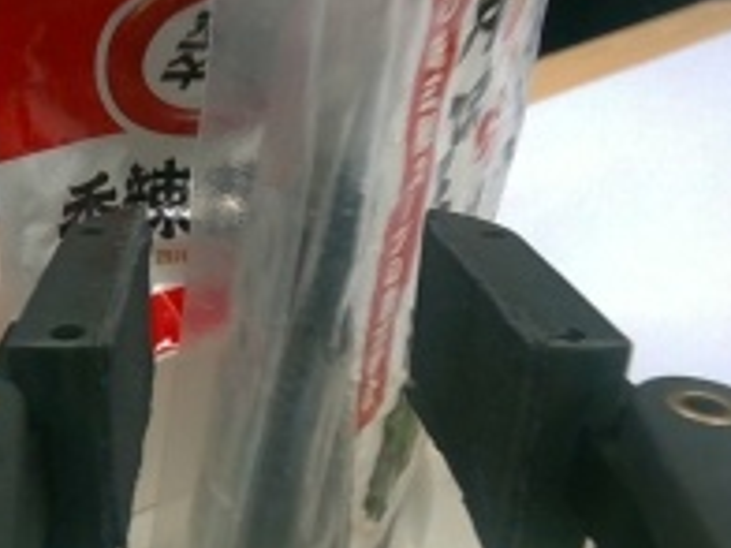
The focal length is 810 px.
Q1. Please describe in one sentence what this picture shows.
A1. Two dark gripper jaws are positioned on either side of clear plastic packaging with red and white printing, with a red and white package bearing Chinese characters behind it and a white surface to the right.

Q2. Which is nearer to us in this shot, the red-and-white packet at (x=106, y=35) or point (x=76, y=505)? Answer in JSON.
A2. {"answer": "point (x=76, y=505)"}

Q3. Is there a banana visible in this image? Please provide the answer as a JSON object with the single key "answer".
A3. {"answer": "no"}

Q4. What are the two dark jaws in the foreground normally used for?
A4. They are normally used for grasping and holding objects.

